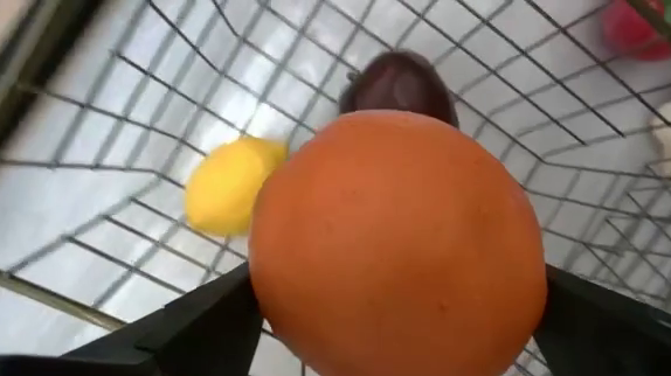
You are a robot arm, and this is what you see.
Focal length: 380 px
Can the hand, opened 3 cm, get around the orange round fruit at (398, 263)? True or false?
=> false
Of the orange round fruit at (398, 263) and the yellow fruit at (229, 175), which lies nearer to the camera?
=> Going with the orange round fruit.
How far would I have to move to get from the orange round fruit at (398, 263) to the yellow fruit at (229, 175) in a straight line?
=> About 162 mm.
